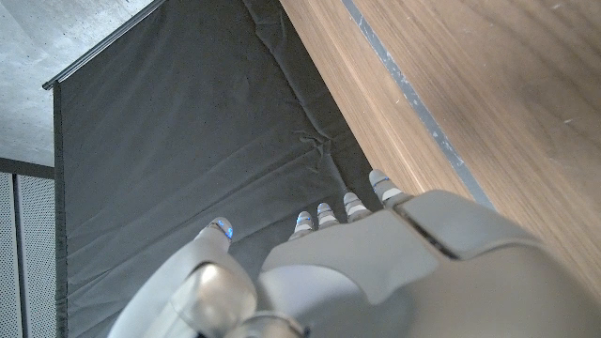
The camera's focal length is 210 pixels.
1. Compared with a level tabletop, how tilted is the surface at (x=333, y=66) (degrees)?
0
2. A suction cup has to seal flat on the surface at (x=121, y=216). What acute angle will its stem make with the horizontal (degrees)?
0
